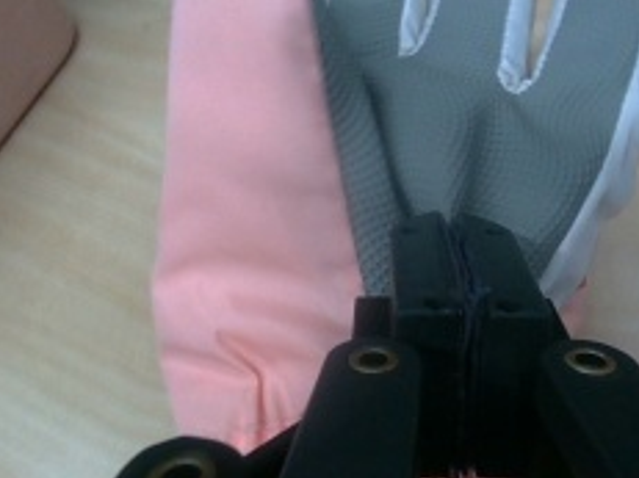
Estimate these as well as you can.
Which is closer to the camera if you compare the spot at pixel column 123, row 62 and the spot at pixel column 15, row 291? the spot at pixel column 15, row 291
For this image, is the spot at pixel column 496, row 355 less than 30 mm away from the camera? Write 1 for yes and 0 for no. 0
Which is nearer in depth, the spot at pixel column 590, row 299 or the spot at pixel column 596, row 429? the spot at pixel column 596, row 429
